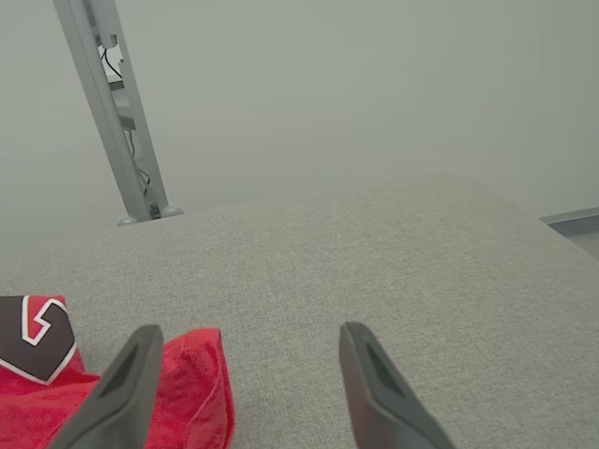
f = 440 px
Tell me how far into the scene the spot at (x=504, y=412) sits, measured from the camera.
8.7 inches.
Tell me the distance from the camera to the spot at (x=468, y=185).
18.0 inches.
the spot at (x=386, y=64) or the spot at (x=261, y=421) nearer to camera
The spot at (x=261, y=421).
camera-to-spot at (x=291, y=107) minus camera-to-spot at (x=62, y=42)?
4.7 inches.
